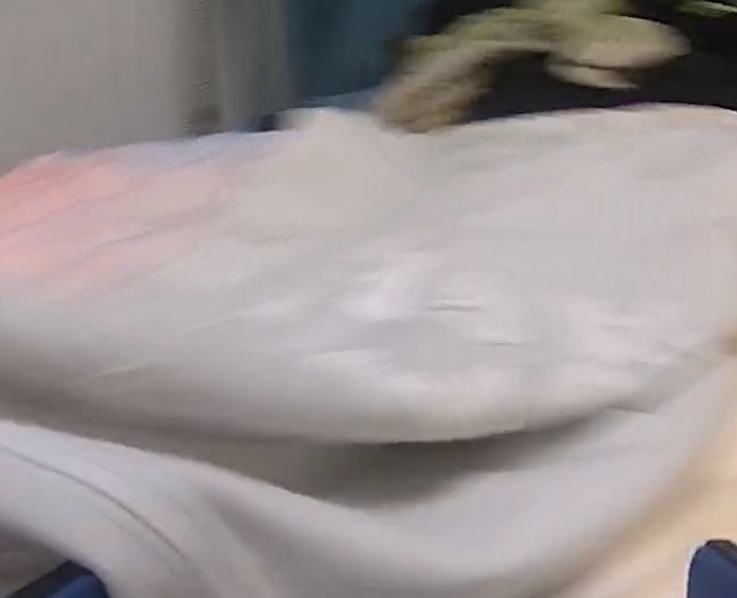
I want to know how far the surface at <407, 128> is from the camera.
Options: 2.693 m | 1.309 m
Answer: 1.309 m
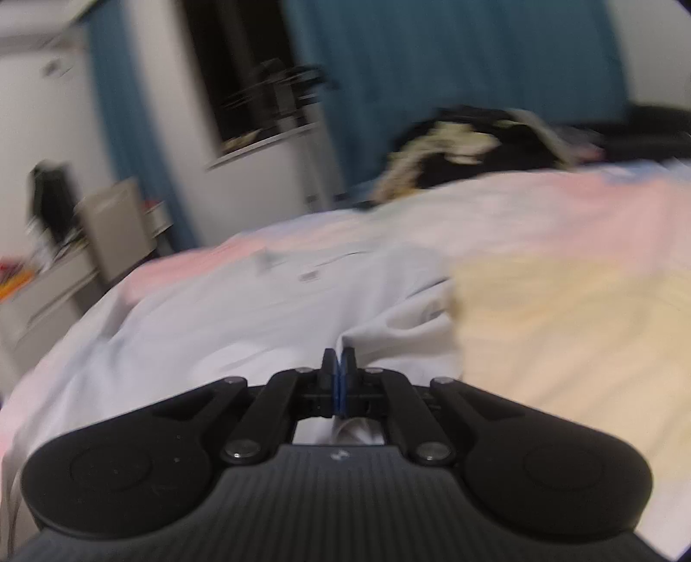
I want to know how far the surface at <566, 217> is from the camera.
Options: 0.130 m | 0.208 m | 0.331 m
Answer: 0.331 m
